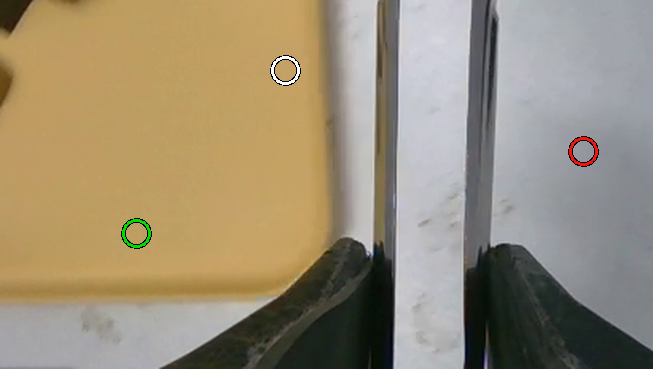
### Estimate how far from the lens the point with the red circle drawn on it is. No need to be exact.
25 centimeters

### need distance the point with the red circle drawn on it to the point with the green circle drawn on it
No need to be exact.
19 centimeters

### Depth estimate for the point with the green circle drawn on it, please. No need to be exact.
32 centimeters

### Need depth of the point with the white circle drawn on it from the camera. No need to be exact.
29 centimeters

